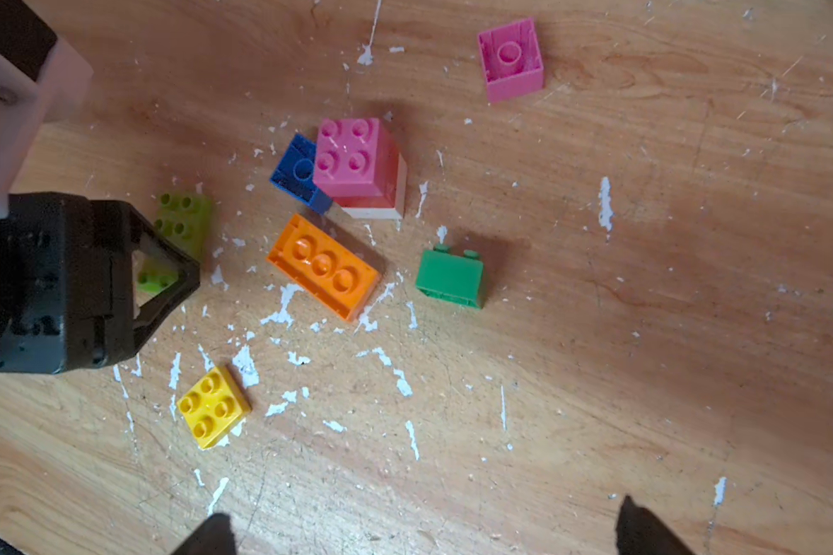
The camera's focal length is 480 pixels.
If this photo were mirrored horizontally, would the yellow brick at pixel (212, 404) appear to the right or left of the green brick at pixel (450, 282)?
right

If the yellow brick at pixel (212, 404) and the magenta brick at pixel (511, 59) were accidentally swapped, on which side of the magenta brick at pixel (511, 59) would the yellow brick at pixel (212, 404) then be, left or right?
right

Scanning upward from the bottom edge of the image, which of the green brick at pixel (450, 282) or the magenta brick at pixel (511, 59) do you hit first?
the green brick

